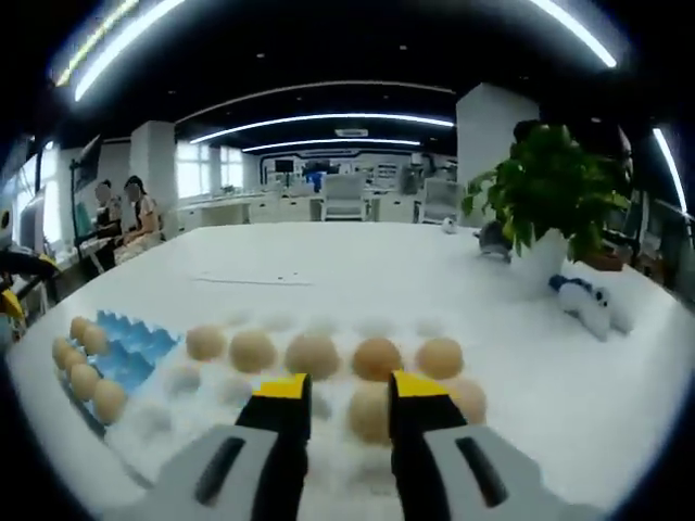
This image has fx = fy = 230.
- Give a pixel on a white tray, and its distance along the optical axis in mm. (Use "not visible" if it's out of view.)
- (x=217, y=407), 120 millimetres
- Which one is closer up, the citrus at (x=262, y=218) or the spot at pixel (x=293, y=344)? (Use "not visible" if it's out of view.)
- not visible
